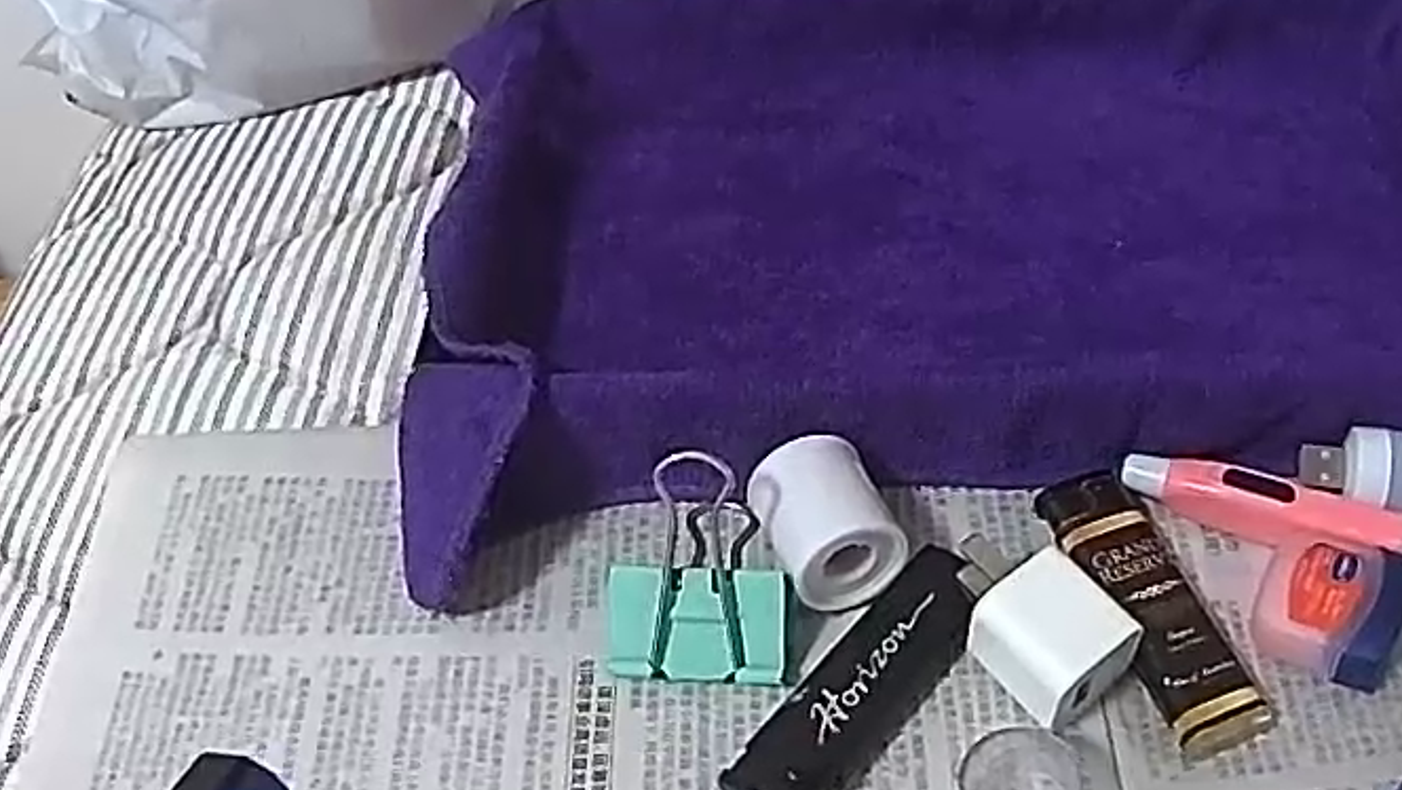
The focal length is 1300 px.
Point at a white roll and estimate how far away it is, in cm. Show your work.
Position in the image: (830, 520)
Endpoints: (775, 449), (874, 596)
Span in the image = sqrt((874 - 775)^2 + (596 - 449)^2) = 177 px
Physical span ≈ 4.2 cm
Distance = focal length * physical span / span in the image = 1300 * 4.2 / 177 = 30.8 cm
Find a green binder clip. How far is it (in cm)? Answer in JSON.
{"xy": [693, 611], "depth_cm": 29.8}
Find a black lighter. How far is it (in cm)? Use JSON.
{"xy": [837, 721], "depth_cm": 27.6}
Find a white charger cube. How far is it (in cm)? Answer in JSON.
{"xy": [1058, 632], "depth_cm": 27.3}
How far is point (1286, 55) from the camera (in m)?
0.454
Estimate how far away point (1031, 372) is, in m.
0.311
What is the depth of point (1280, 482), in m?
0.311
